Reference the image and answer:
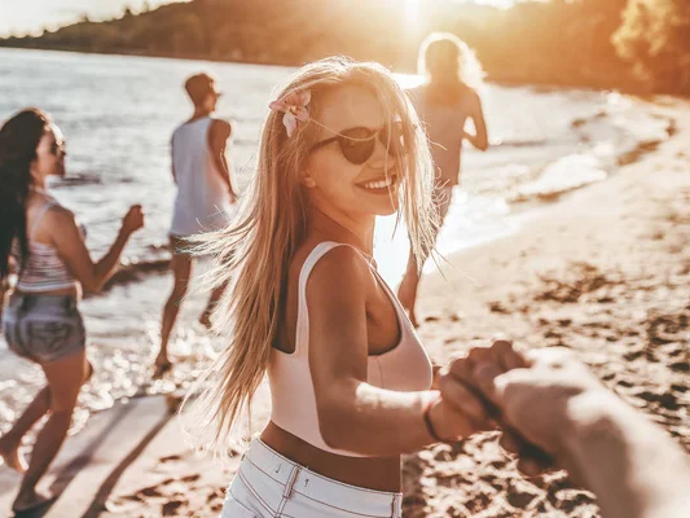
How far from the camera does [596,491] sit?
2.64 ft

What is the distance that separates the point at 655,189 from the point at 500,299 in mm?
8208

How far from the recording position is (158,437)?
4.54 meters

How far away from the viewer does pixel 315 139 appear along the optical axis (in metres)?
1.72

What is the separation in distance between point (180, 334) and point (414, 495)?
3834 mm

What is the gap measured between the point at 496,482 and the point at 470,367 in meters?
2.83

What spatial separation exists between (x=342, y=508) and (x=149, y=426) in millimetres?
3441

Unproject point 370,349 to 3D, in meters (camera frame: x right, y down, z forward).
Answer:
(0.06, 0.21, 1.58)

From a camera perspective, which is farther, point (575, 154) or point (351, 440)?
point (575, 154)

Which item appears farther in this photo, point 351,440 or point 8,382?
point 8,382

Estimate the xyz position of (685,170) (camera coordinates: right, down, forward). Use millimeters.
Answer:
(8019, -2090, 15857)

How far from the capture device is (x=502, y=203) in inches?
589

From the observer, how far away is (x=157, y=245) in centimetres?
1126

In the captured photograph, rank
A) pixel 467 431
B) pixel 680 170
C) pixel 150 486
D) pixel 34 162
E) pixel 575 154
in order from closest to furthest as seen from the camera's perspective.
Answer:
pixel 467 431 → pixel 34 162 → pixel 150 486 → pixel 680 170 → pixel 575 154

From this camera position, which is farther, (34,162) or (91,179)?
(91,179)

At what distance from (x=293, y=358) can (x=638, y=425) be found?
2.89ft

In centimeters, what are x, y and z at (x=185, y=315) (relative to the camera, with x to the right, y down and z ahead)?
(-179, 63, 744)

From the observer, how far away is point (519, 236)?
35.7 ft

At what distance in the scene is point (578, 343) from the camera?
5.55m

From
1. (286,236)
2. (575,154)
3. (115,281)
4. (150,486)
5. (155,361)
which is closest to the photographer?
(286,236)

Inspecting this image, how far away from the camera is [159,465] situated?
4.16 metres

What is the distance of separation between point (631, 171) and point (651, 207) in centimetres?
574

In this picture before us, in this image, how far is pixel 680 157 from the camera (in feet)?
59.6
